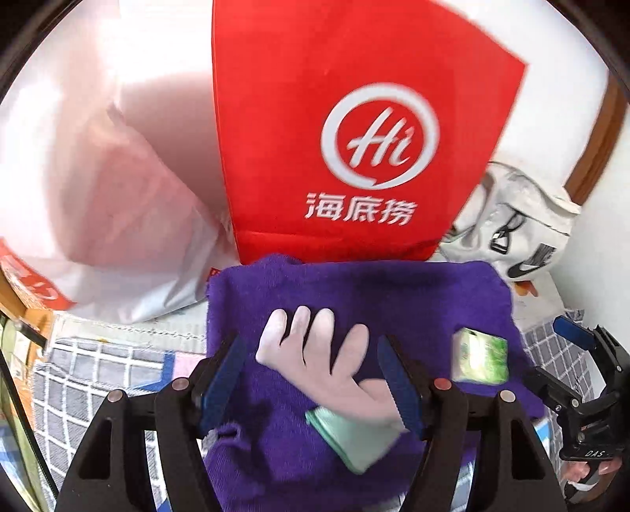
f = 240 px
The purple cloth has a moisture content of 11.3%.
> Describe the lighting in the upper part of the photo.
Bright, partly overexposed
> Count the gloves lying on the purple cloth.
There is one glove on the purple cloth.
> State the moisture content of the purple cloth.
11.3%
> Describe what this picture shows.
Black gripper jaws reach over a purple cloth holding a pale pink glove, a green-and-white item and a small pale green pack, with a red bag, a white plastic bag and a white Nike bag behind.
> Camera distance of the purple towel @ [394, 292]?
0.252 m.
